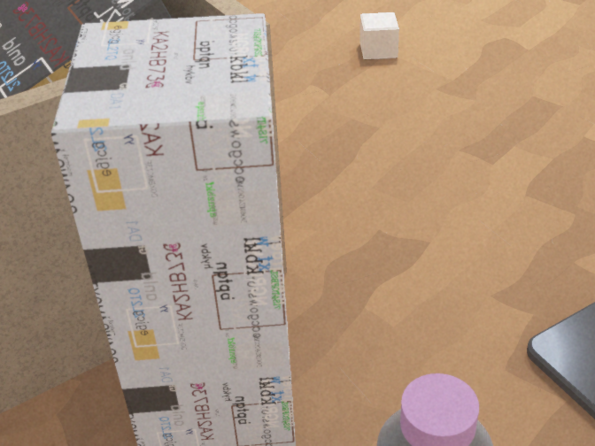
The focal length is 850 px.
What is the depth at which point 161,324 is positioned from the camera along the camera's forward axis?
0.326 m

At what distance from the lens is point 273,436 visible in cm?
37.8

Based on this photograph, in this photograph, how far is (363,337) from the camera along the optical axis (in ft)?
1.594

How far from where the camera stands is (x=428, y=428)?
0.320 m

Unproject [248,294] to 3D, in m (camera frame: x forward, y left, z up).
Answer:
(0.319, 0.018, -0.027)

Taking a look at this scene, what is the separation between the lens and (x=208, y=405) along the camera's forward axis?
1.182 ft

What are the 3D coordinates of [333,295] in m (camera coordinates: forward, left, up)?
(0.513, -0.022, -0.044)

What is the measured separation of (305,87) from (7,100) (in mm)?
353

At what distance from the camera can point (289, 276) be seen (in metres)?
0.527

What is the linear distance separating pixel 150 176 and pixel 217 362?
0.315 feet

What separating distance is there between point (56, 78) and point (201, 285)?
151mm

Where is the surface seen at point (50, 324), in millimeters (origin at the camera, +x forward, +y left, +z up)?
(443, 127, -52)

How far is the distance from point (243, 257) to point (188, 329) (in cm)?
4.3

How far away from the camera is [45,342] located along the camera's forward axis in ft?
1.469

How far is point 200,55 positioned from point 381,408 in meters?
0.229

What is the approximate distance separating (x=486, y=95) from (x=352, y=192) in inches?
6.50

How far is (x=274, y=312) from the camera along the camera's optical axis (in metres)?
0.326

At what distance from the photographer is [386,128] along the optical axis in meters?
0.645
